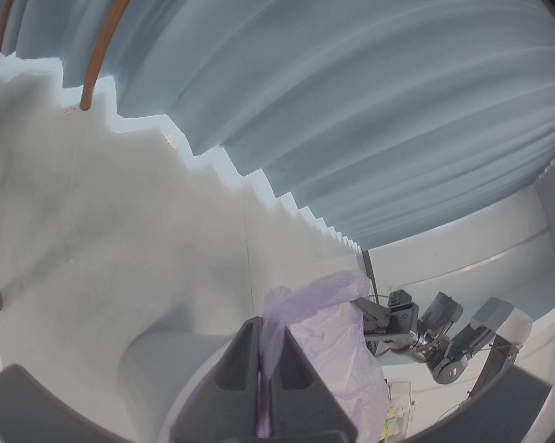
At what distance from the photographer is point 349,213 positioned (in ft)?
3.52

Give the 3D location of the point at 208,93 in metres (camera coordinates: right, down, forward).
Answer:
(-0.148, -0.288, 0.332)

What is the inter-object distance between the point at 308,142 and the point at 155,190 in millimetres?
490

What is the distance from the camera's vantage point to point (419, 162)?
0.61m

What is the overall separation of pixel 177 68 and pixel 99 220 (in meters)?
0.33

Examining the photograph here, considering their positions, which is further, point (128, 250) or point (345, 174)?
point (345, 174)

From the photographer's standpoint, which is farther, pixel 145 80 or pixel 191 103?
pixel 191 103

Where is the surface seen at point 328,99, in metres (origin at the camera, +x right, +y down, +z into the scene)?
(0.127, -0.293, 0.379)

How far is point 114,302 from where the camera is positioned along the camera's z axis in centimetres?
21.0

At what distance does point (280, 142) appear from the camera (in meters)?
0.47

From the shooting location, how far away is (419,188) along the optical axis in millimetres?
872

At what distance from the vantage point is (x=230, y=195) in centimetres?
54.4

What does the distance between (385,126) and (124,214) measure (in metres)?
0.72

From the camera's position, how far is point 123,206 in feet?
0.89

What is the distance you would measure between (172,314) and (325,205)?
84.6cm

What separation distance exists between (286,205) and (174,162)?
1.763ft

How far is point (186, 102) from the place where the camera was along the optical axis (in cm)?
35.4

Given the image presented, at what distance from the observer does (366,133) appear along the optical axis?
0.51m

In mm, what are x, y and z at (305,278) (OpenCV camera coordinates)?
(128, 253, 778)

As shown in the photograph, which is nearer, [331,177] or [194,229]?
[194,229]

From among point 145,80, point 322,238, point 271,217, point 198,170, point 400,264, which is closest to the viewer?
point 145,80

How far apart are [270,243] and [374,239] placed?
1.57 meters

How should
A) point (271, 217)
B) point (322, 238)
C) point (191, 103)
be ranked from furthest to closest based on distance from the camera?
1. point (322, 238)
2. point (271, 217)
3. point (191, 103)
